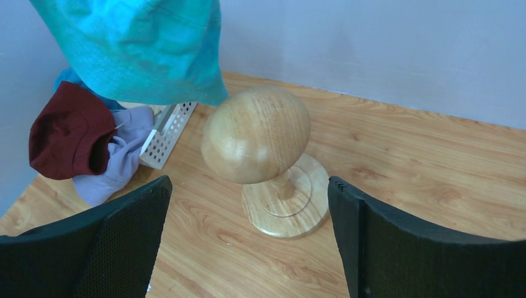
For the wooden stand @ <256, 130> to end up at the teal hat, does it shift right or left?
Left
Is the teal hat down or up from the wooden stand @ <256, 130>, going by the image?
Up
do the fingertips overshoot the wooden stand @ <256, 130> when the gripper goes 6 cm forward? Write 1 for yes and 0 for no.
0
